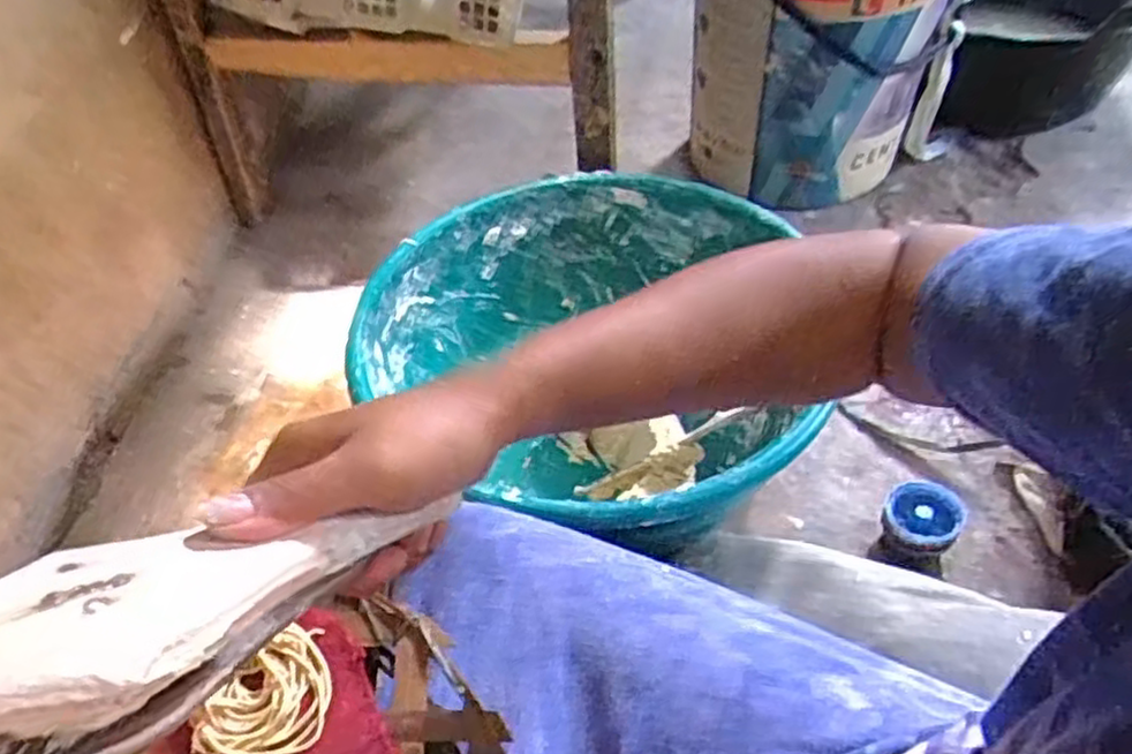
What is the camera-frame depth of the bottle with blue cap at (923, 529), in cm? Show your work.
Opposite edges: (933, 482), (908, 570)
Real size parallel to the image plane ≈ 8.0 cm
Apparent size = √((933 − 908)² + (570 − 482)²) = 91 px
Focal length ≈ 850 px
Distance = focal length × real size / apparent size = 850 × 8.0 / 91 = 74.7 cm
